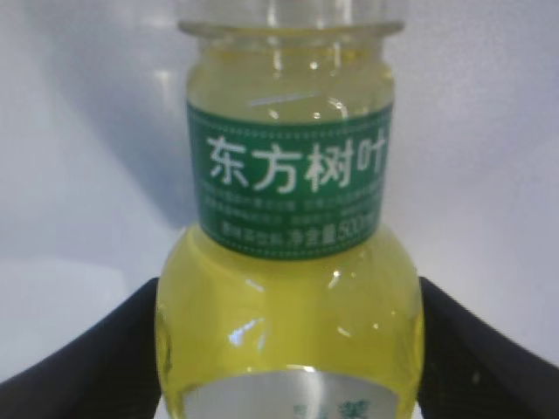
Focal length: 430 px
Tell me how far into the scene the spot at (501, 369) sits, measured from the camera. about 7.5 cm
Estimate the distance that separates the spot at (279, 201) and the spot at (515, 127). about 8.3 cm
What's the camera's distance to the spot at (118, 41)? about 10.6 cm
Guess how far the spot at (350, 69) is from the lens. about 11.0 cm
Going by depth from the camera, is the spot at (500, 85) the nearer one relative to the spot at (279, 201)? (Y/N) N
How far off is the spot at (534, 82) from whoever took this picture? about 11.4 cm
